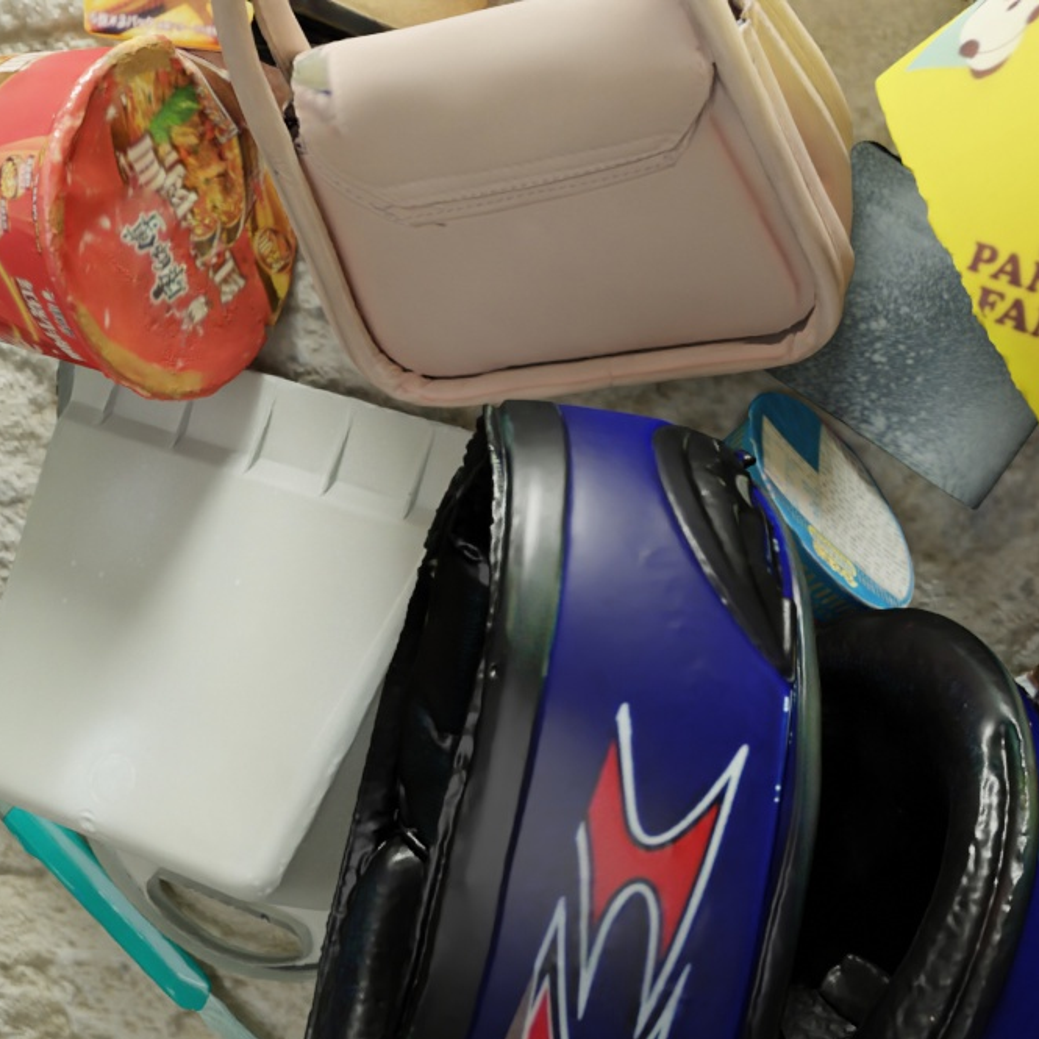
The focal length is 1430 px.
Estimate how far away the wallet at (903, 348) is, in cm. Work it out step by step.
Opposite edges: (859, 143), (977, 507)
True size ≈ 15.0 cm
Size in the image = √((977 − 859)² + (507 − 143)²) = 383 px
Depth = focal length × true size / size in the image = 1430 × 15.0 / 383 = 56.0 cm
